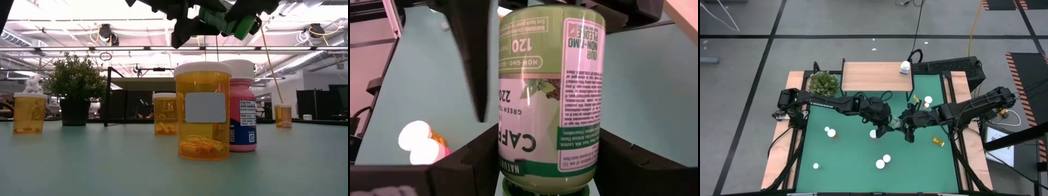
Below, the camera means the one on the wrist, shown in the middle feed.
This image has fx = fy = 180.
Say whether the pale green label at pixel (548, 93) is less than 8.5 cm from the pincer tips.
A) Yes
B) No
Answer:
A
